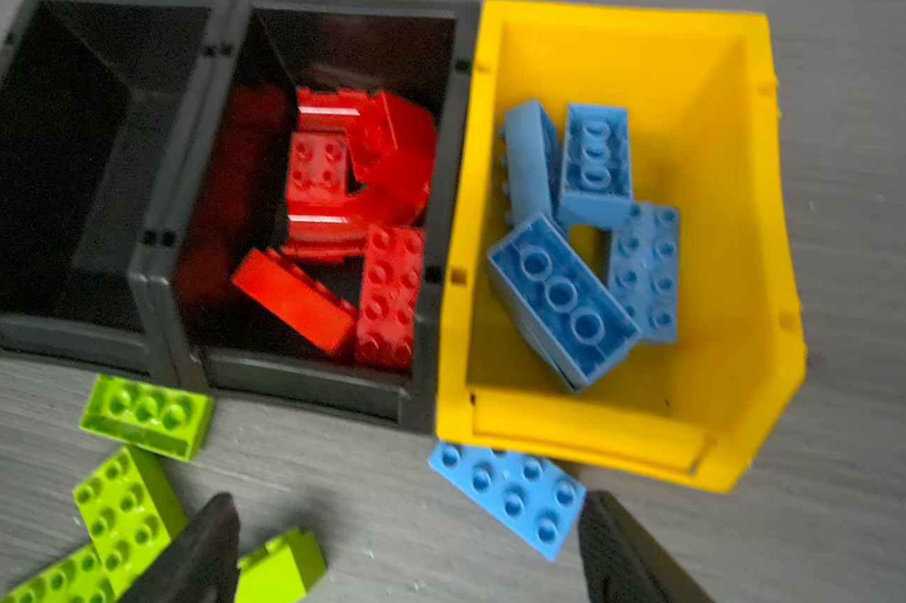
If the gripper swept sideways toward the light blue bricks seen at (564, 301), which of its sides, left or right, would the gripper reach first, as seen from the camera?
Left.

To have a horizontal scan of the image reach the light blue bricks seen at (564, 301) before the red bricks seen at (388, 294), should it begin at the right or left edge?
Right.

